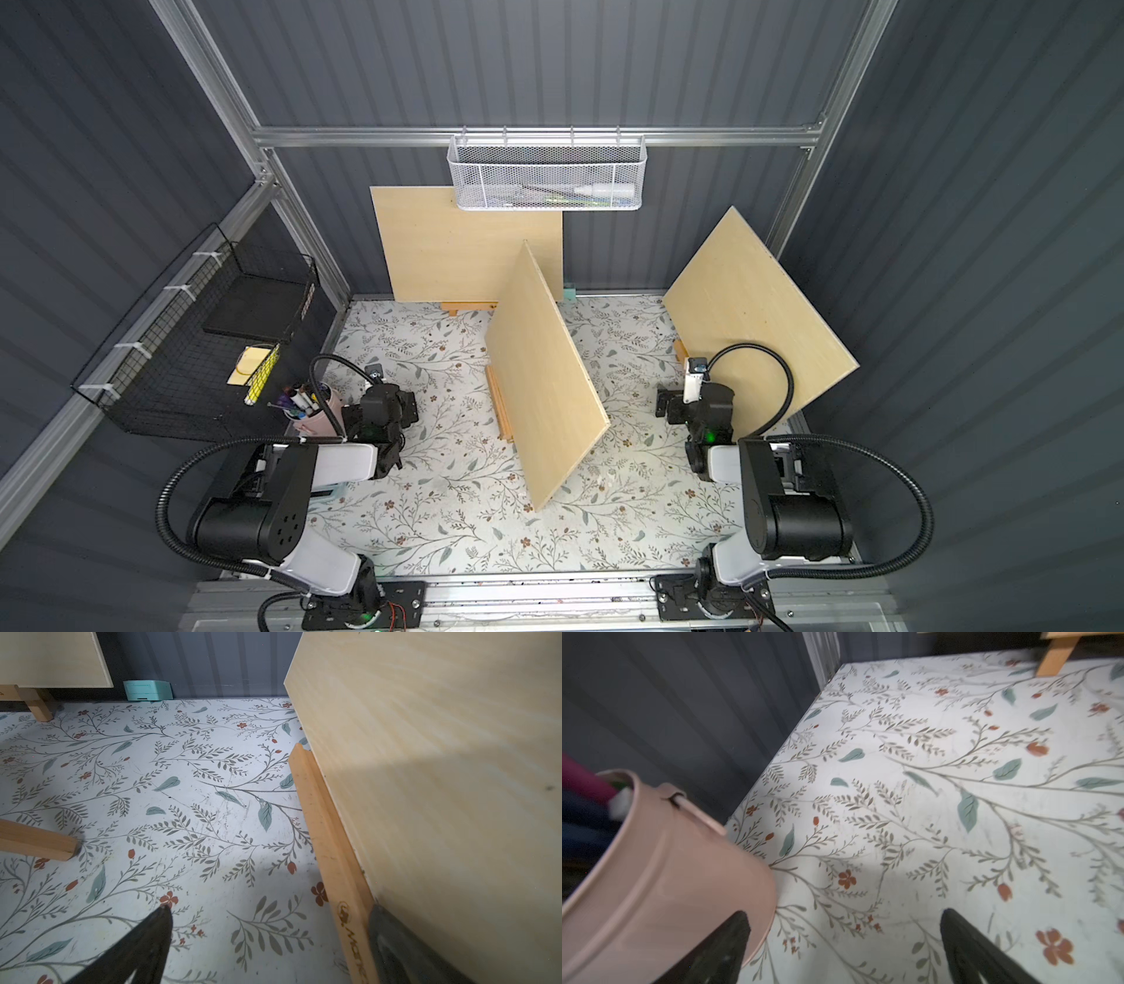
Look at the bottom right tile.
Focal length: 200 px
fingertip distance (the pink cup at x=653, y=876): 83 mm
